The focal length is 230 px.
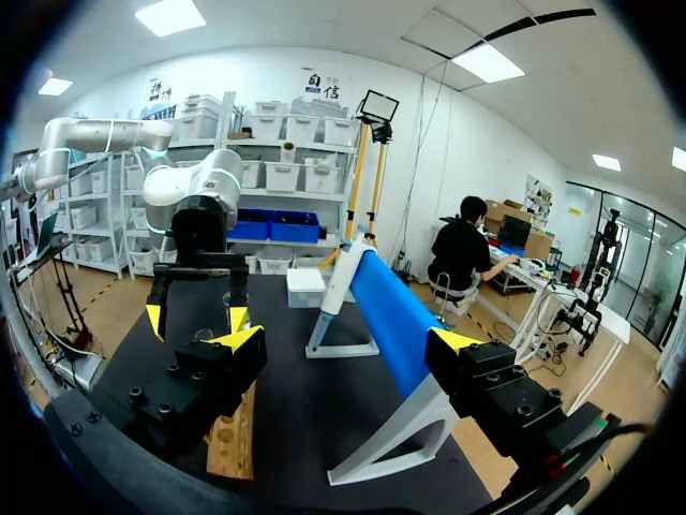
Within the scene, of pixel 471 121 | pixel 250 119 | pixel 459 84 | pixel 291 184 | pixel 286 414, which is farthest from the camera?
pixel 471 121

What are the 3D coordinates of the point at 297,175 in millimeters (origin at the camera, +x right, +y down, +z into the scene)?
(-391, -587, 1674)

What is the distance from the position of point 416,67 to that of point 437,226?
194.2cm

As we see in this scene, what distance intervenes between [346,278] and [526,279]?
1.560 metres

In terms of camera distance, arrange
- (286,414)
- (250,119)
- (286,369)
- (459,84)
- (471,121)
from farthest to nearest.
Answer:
(471,121) → (459,84) → (250,119) → (286,369) → (286,414)

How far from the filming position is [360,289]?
309 mm

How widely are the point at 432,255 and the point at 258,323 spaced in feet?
9.105

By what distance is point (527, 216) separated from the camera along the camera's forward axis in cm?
285.5

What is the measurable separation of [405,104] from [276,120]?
153.1 cm

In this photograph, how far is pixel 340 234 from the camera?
7.644ft

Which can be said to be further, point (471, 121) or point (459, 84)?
point (471, 121)

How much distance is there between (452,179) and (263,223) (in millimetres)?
2364

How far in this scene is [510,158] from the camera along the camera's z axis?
8.976 feet

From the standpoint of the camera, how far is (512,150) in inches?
106.46

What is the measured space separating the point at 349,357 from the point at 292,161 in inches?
60.28

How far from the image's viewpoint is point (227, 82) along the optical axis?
5.491 ft

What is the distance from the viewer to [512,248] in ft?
5.010

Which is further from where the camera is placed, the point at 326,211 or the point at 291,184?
the point at 326,211

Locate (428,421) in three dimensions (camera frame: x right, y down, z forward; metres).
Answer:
(0.066, 0.139, 0.137)

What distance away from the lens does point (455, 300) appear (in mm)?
1688

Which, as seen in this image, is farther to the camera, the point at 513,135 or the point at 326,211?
the point at 513,135

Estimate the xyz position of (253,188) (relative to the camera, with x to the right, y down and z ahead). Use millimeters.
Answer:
(-788, -522, 1737)

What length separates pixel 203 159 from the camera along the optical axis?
1874 mm
